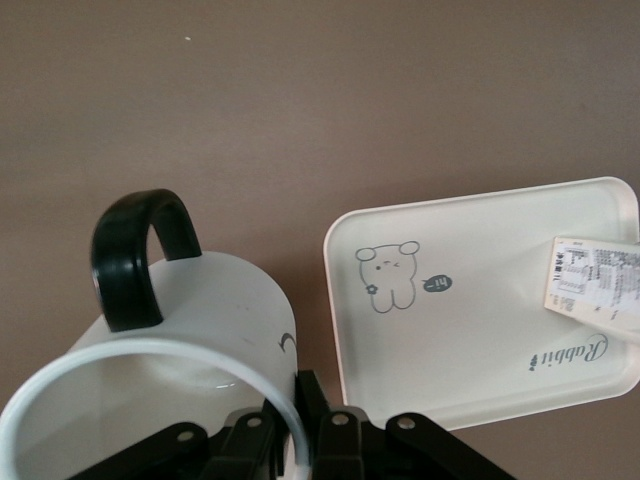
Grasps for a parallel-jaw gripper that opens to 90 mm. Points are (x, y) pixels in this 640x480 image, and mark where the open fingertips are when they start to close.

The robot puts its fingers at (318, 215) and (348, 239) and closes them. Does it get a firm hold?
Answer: Yes

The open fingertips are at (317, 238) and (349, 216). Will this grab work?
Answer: No

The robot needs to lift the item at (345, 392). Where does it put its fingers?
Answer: [[306, 243], [347, 254]]

